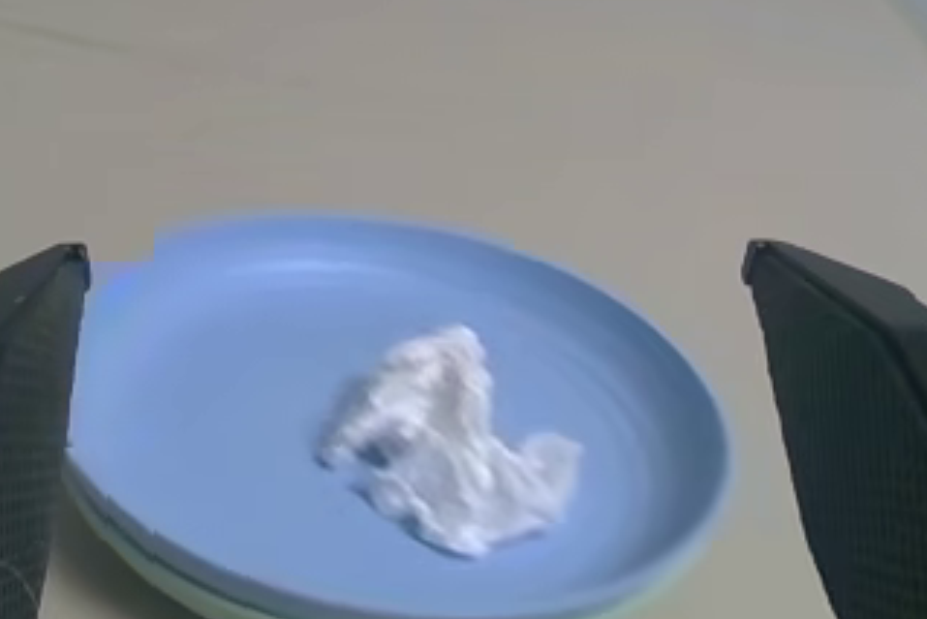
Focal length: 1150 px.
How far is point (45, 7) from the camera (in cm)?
65.4
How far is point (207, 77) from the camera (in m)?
0.605
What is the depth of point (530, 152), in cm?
58.7
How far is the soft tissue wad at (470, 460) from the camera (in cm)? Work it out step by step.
Actual size ≈ 6.6 cm
Opposite edges: (373, 373), (543, 527)
Size in the image = √((543 - 373)² + (527 - 373)²) = 229 px
Depth = focal length × actual size / size in the image = 1150 × 6.6 / 229 = 33.1 cm
